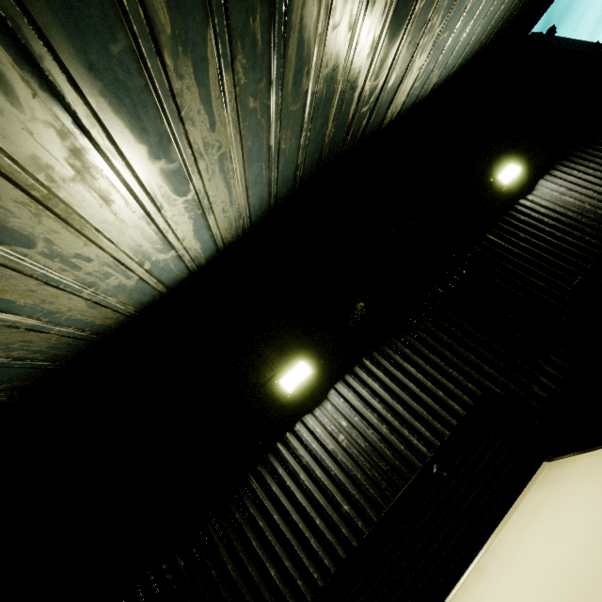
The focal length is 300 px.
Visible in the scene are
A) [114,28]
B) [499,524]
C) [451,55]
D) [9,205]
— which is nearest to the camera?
[114,28]

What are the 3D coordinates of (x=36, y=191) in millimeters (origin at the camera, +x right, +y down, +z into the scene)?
(-1576, -652, 1791)

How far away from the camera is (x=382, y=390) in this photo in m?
3.93

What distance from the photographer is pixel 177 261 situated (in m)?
3.65

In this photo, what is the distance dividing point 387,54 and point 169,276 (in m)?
3.62

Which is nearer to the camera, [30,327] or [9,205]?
[9,205]

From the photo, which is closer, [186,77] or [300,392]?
[186,77]

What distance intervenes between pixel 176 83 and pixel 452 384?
4.13 meters

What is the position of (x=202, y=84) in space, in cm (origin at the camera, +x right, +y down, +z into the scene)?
(-66, -146, 203)

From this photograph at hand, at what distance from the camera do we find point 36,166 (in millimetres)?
1686

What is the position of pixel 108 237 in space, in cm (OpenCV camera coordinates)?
(-160, -53, 251)

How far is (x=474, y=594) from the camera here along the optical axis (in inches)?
96.5

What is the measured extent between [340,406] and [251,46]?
12.2 feet

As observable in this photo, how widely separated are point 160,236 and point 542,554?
13.0ft

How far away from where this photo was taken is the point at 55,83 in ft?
4.77

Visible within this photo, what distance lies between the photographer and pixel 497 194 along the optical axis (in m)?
5.23

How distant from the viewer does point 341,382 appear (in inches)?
160

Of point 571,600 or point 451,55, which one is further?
point 451,55

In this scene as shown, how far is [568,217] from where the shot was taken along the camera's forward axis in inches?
188

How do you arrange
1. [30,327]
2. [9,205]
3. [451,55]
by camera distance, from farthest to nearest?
[451,55]
[30,327]
[9,205]

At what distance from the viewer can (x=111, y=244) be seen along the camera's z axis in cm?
260

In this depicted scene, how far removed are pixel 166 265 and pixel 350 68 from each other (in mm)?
2909

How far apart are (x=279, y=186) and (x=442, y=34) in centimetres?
293
